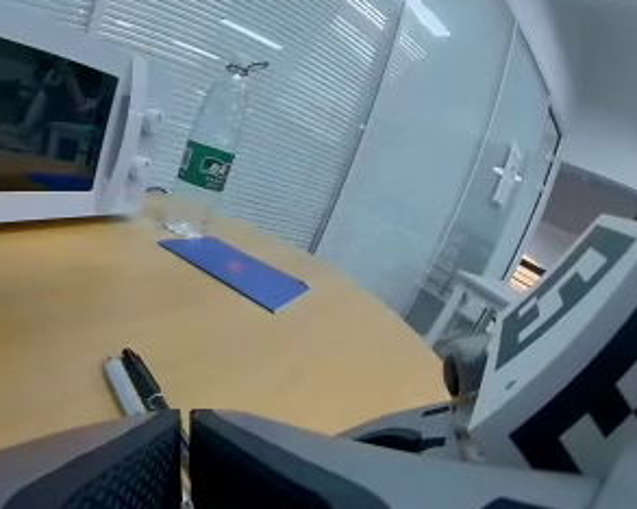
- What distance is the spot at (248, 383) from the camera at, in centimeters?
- Roughly 26.1 centimeters.
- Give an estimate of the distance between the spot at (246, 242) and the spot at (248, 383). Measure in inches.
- 17.0 inches
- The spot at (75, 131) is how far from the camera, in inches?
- Roughly 12.0 inches from the viewpoint.
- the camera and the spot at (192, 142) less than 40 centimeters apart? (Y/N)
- N.
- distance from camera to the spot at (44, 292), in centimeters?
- 21.9 centimeters from the camera.
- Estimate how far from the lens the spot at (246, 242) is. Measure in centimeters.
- Approximately 66.1 centimeters.
